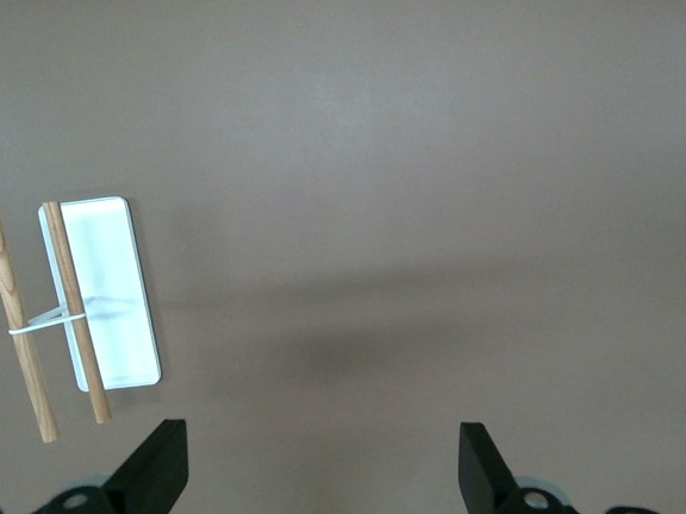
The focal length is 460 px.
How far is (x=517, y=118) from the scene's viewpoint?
532mm

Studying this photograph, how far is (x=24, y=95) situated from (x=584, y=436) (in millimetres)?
815

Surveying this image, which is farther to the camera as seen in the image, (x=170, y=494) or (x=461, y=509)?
(x=461, y=509)

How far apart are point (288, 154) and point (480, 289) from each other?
0.29 metres

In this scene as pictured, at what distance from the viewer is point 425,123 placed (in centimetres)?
53.6

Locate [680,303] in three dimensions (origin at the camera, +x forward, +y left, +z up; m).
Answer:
(0.565, -0.425, -0.059)

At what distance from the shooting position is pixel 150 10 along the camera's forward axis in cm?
52.3

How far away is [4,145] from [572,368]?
752mm

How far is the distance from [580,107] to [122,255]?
576mm

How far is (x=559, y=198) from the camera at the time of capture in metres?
0.55

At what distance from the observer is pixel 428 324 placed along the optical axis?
58.0 cm

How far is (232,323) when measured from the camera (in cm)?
58.6

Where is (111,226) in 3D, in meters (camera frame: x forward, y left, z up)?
(0.564, 0.281, 0.037)

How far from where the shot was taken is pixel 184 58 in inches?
20.92

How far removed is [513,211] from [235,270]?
348 mm

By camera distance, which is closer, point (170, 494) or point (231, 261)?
point (170, 494)

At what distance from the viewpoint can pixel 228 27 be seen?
1.719ft

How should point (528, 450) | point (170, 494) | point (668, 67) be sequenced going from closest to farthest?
point (170, 494), point (668, 67), point (528, 450)

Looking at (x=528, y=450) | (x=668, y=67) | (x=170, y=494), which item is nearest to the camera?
(x=170, y=494)

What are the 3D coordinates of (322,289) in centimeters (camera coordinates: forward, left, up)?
(57.5, 2.6, -4.1)

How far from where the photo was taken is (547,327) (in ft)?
1.89

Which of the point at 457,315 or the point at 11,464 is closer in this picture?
the point at 457,315

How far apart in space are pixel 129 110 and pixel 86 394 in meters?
0.37
